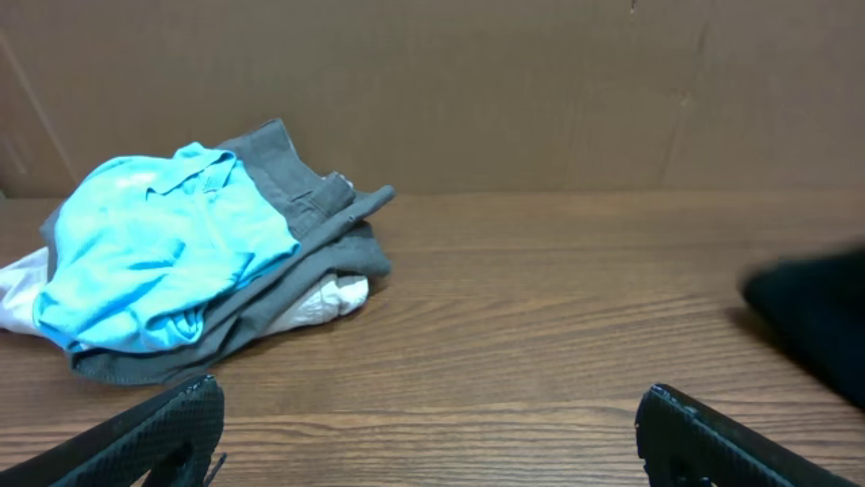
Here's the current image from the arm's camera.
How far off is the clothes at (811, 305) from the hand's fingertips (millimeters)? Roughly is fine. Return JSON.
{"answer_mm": 384}
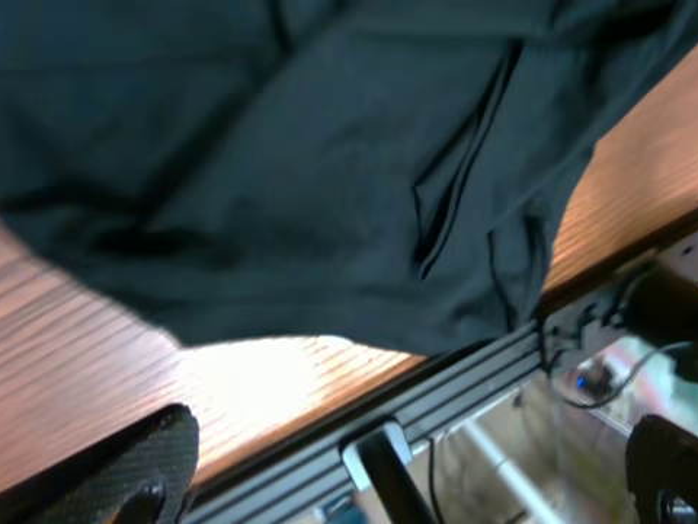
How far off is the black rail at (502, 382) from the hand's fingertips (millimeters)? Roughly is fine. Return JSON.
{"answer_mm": 302}
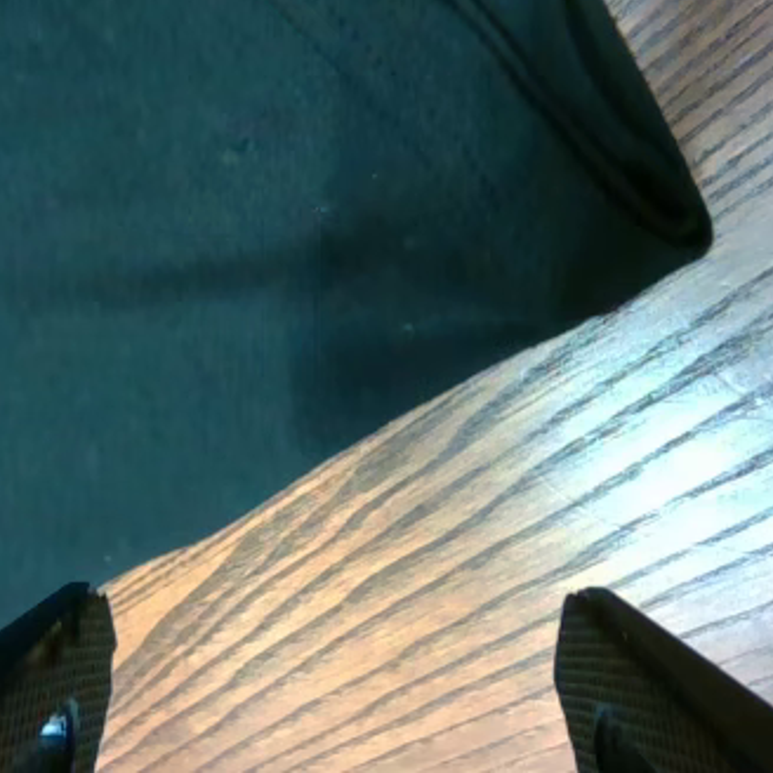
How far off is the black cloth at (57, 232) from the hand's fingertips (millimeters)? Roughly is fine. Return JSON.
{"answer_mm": 94}
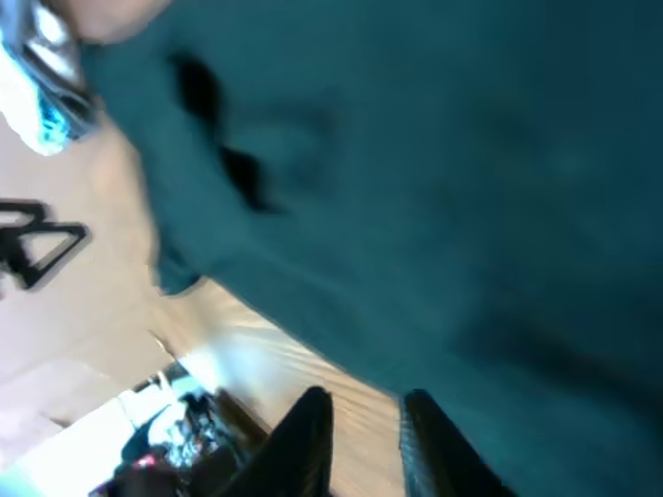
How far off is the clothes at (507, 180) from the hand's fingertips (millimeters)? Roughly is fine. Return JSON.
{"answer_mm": 63}
